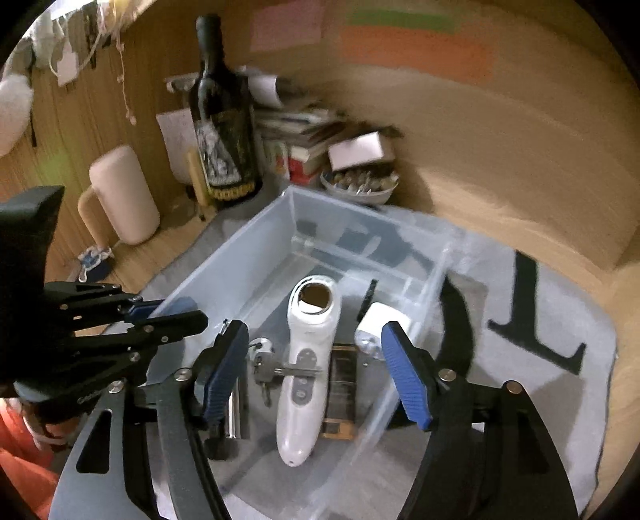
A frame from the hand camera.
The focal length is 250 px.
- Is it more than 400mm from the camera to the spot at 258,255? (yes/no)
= No.
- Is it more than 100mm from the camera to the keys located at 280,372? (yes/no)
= Yes.
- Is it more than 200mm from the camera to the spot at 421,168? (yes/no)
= Yes.
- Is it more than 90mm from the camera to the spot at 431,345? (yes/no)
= Yes.
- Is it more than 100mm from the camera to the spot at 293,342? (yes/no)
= Yes.
